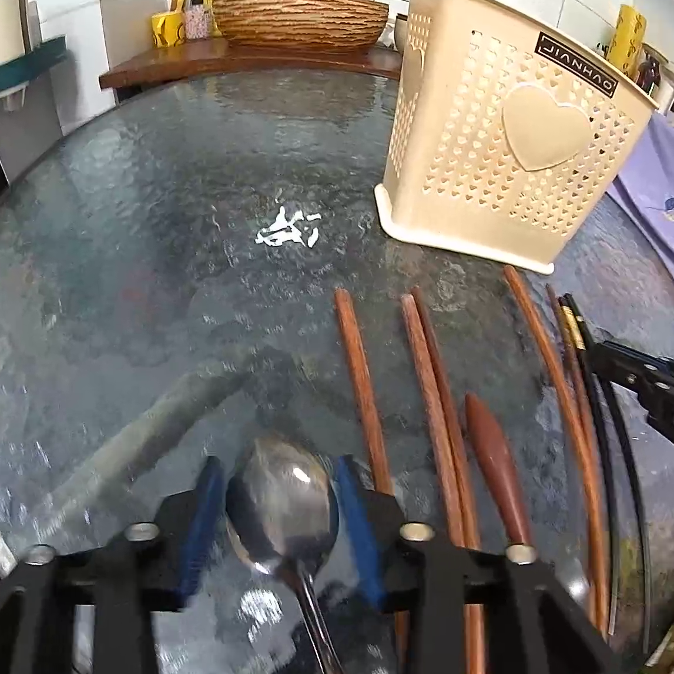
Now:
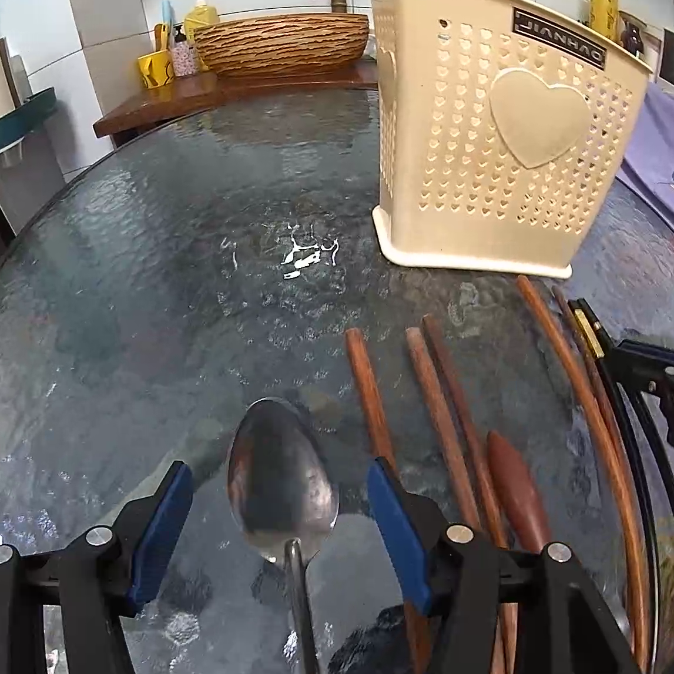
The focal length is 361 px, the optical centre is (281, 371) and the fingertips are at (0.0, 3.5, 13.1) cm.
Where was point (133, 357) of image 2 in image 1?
[126, 304]
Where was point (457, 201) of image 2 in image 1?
[457, 190]
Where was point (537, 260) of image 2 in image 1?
[524, 253]
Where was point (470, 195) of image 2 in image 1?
[470, 186]
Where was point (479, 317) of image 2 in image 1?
[465, 295]
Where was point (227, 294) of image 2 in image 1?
[231, 247]
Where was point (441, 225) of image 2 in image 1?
[440, 209]
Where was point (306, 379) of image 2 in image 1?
[301, 331]
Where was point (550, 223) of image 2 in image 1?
[539, 222]
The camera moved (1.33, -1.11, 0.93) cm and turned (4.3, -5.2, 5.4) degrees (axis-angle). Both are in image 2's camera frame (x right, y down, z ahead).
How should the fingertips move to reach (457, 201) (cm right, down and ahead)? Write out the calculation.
Same point in image 1: (457, 190)
Lens distortion: too large to triangulate
Estimated depth ~ 15.0 cm
Right of the camera ~ 8.8 cm
Down from the camera ~ -8.5 cm
Offset = (right, down, depth) - fingertips = (8.8, -8.5, 15.0) - (0.0, 3.5, 13.1) = (8.8, -12.0, 1.9) cm
Between the fingers? no
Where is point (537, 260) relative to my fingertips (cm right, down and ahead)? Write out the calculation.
Same point in image 1: (524, 253)
Lens distortion: too large to triangulate
Estimated depth ~ 17.0 cm
Right of the camera ~ 15.5 cm
Down from the camera ~ -6.8 cm
Offset = (right, down, depth) - fingertips = (15.5, -6.8, 17.0) - (0.0, 3.5, 13.1) = (15.5, -10.3, 3.9) cm
Between the fingers? no
